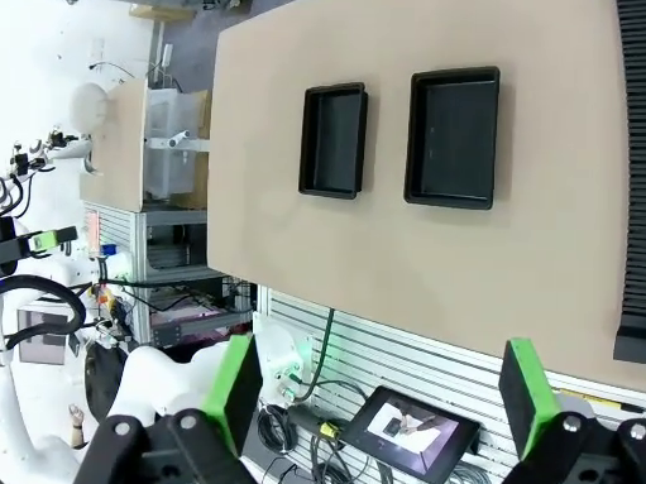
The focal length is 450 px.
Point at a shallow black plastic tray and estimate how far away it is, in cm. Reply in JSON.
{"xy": [454, 102], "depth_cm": 62.5}
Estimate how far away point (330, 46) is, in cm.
78.3
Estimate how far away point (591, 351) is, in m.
0.513
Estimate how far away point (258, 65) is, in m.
0.924
